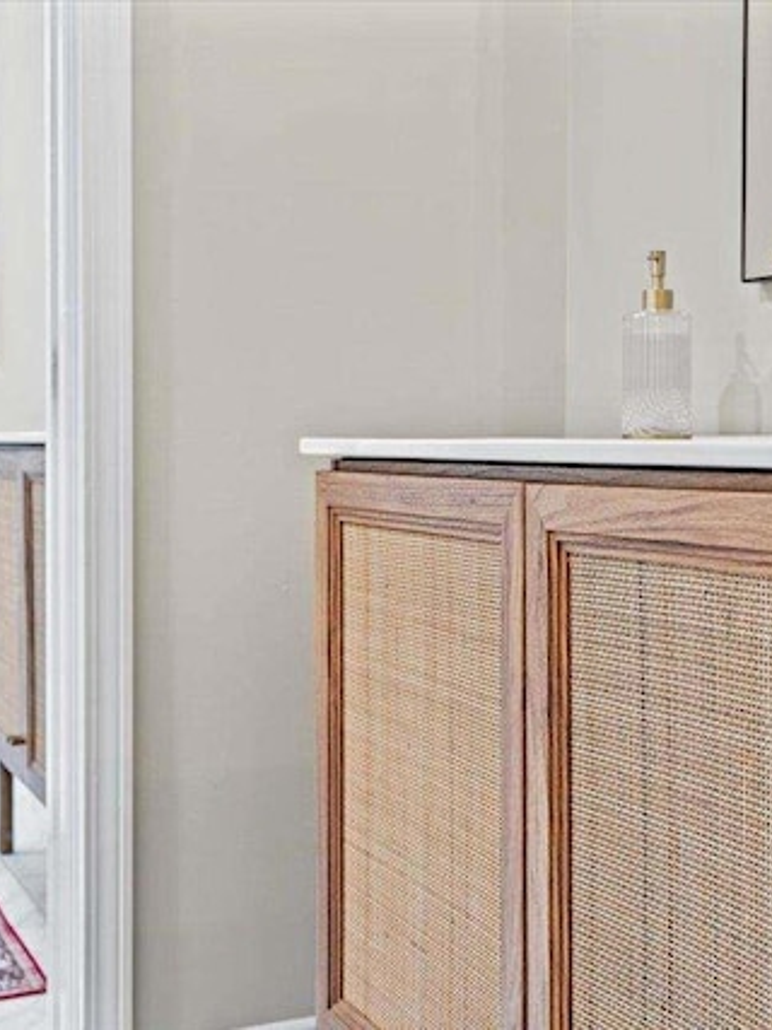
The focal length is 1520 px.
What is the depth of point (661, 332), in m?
1.78
